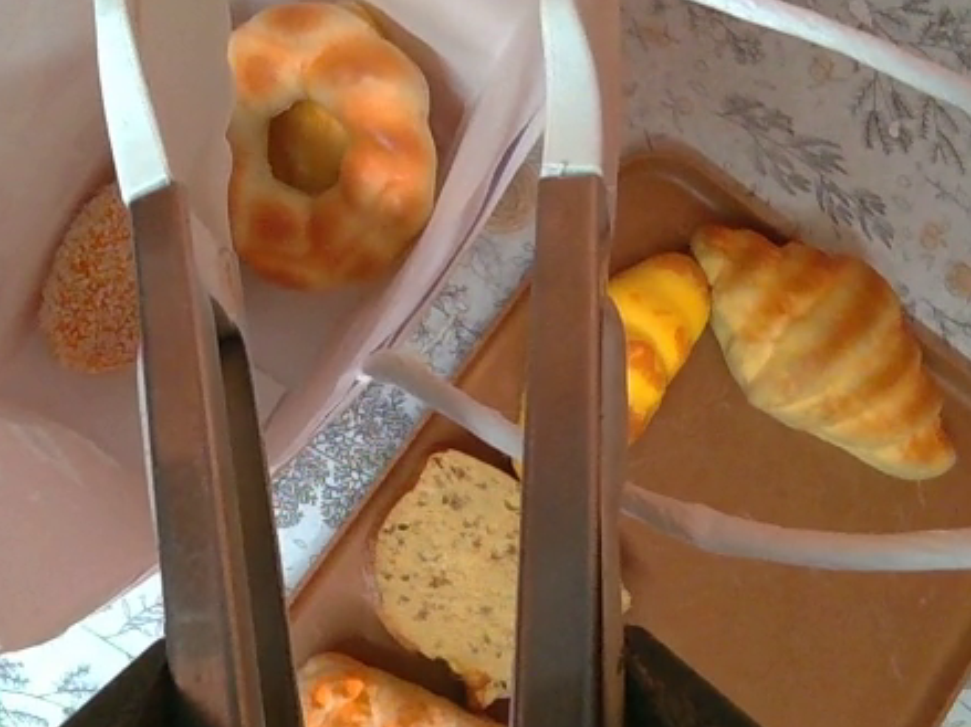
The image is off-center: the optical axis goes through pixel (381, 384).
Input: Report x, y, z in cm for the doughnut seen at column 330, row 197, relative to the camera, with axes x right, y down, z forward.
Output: (-1.9, -6.8, 31.6)
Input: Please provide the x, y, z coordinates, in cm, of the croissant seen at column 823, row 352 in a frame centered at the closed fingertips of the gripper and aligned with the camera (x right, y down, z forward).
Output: (18.2, -4.5, 26.0)
